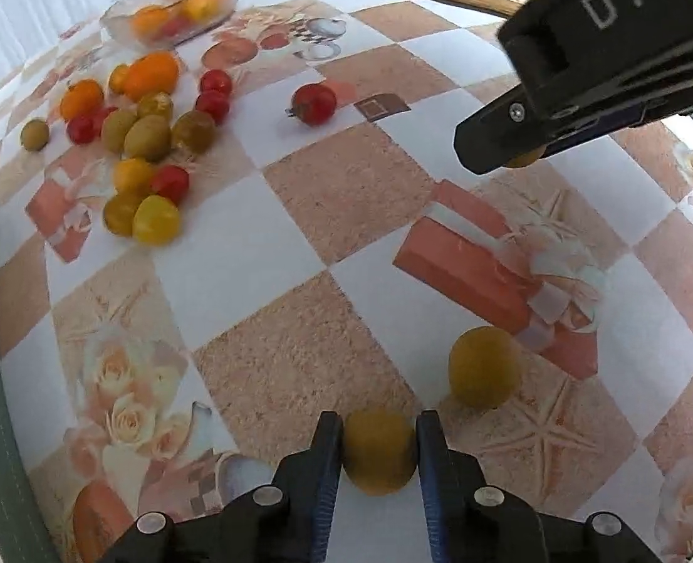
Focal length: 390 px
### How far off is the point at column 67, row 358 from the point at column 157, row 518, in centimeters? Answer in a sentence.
As the crow flies, the point at column 157, row 518 to the point at column 67, row 358 is 12.0cm.

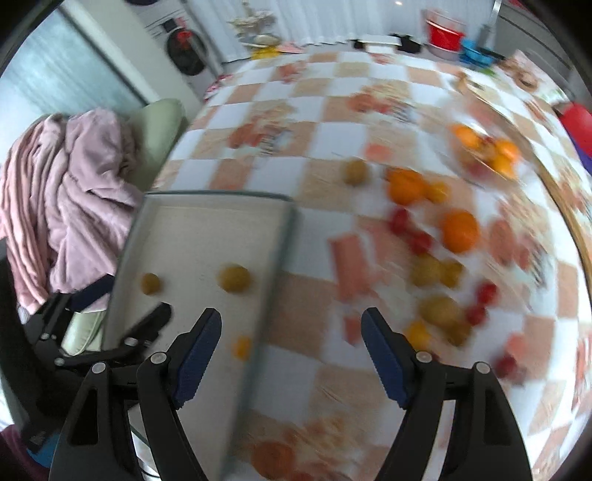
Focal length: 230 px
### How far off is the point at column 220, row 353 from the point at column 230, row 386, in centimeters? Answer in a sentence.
As the crow flies, the point at column 230, row 386 to the point at column 220, row 353 is 3.3cm.

